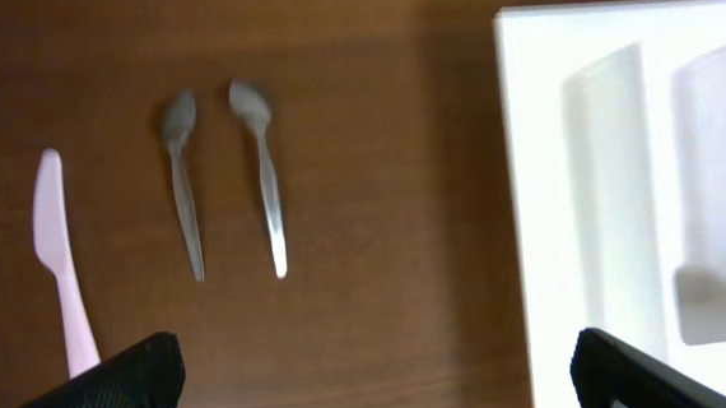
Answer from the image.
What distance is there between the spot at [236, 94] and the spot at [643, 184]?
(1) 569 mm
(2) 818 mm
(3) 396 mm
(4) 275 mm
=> (4)
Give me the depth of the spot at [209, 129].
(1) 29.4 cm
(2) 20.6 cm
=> (1)
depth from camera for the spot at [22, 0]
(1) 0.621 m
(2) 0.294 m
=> (2)
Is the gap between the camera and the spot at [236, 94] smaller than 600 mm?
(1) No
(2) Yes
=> (2)
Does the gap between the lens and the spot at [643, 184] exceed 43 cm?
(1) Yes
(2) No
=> (2)
